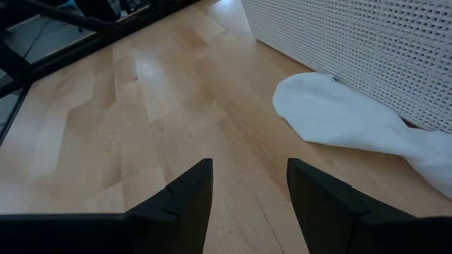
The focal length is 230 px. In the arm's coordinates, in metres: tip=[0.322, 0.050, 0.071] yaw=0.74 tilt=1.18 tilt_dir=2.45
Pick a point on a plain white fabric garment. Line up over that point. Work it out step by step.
Plain white fabric garment: pixel (335, 116)
Spot straight below the gripper: (279, 228)
Error right in the picture: about 0.063 m
Error up in the picture: about 0.083 m
Picture right, in the arm's axes = (cos(yaw), sin(yaw)) = (cos(0.74), sin(0.74)) = (0.738, 0.674)
Picture up, in the arm's axes = (-sin(yaw), cos(yaw)) = (-0.674, 0.738)
Move = error right * picture right + error up * picture up = 0.063 * (0.738, 0.674) + 0.083 * (-0.674, 0.738) = (-0.009, 0.104) m
New position = tip + move = (0.322, 0.050) + (-0.009, 0.104) = (0.313, 0.154) m
Distance to move = sqrt((-0.009)^2 + 0.104^2) = 0.104 m
Lined up before the move (within 0.02 m)? 0.104 >= 0.02, so no
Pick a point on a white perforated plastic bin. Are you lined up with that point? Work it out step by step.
White perforated plastic bin: pixel (377, 42)
Spot straight below the gripper: (279, 228)
Error right in the picture: about 0.102 m
Error up in the picture: about 0.102 m
Picture right, in the arm's axes = (cos(yaw), sin(yaw)) = (cos(0.74), sin(0.74)) = (0.738, 0.674)
Picture up, in the arm's axes = (-sin(yaw), cos(yaw)) = (-0.674, 0.738)
Move = error right * picture right + error up * picture up = 0.102 * (0.738, 0.674) + 0.102 * (-0.674, 0.738) = (0.007, 0.144) m
New position = tip + move = (0.322, 0.050) + (0.007, 0.144) = (0.329, 0.194) m
Distance to move = sqrt(0.007^2 + 0.144^2) = 0.144 m
Lined up (within 0.02 m)? 0.144 >= 0.02, so no
